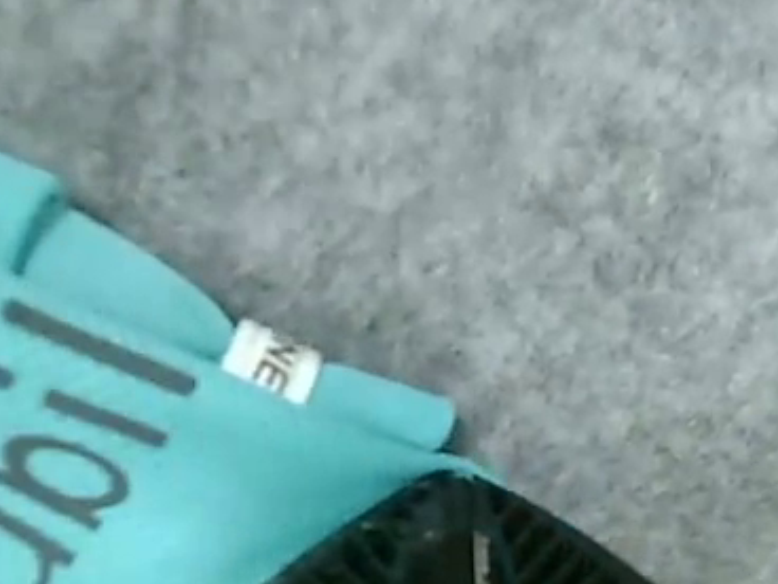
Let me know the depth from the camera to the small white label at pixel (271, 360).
12.1 centimetres.
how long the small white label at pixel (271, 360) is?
1.1 centimetres.
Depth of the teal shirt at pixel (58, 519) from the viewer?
11.9 centimetres.
